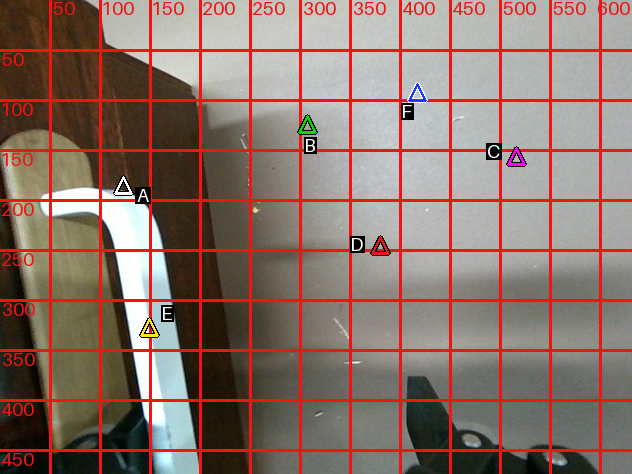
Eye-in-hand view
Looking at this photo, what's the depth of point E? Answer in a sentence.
By my estimate, point E is 112 mm from the camera.
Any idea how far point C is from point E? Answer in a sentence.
Point C and point E sit about 206 mm from each other.
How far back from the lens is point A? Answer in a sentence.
The camera sees point A at a depth of 162 mm.
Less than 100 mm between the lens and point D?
No
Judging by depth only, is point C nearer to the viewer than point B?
Yes
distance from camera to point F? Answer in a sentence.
The depth of point F is 228 mm.
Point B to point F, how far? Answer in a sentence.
The segment joining point B and point F has a length of 71 mm.
